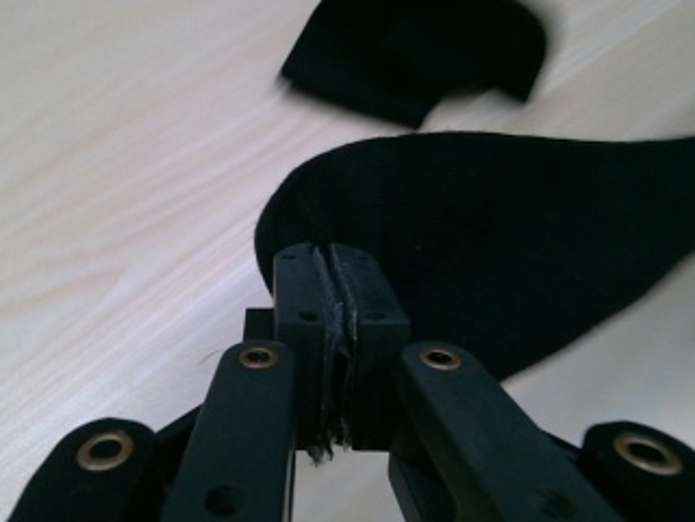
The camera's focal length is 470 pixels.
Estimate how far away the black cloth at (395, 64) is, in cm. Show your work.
Physical span ≈ 13.6 cm
Edges: (285, 64), (541, 64)
Span in pixels = 541 - 285 = 256 px
Distance = focal length · physical span / span in pixels = 470 · 13.6 / 256 = 25.0 cm
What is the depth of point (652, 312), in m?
0.194
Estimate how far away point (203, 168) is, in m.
0.245
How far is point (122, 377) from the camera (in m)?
0.186
